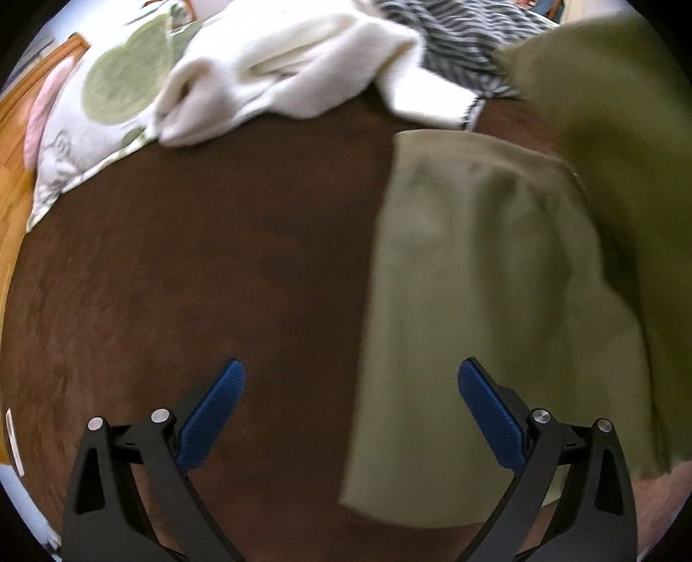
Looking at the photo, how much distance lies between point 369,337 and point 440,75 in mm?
383

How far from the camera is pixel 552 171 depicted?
0.22 m

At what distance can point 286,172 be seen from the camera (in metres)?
0.25

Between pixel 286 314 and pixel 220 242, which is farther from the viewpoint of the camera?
pixel 220 242

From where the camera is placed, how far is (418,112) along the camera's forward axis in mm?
250

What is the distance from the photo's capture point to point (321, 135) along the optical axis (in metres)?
0.27

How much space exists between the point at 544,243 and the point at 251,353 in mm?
264

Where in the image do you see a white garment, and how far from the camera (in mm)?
(286, 74), 297 mm

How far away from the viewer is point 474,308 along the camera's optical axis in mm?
177

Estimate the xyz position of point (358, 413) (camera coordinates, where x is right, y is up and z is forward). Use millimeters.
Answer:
(7, -84, 163)

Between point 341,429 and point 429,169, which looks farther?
point 429,169

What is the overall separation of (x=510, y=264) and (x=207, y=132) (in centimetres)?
37.4

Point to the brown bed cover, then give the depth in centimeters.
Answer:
[216,267], 21.5 centimeters

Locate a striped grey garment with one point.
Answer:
(459, 39)

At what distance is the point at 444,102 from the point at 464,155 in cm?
9.1

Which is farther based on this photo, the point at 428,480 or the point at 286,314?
the point at 286,314

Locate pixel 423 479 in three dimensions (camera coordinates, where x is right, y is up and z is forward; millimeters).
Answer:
(51, -130, 140)

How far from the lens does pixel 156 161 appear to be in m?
0.29

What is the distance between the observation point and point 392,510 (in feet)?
0.43

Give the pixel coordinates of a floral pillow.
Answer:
(99, 117)

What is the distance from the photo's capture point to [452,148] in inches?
9.00

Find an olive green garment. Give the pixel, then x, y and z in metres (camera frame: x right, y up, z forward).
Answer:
(484, 302), at (0.100, -0.012, 0.178)
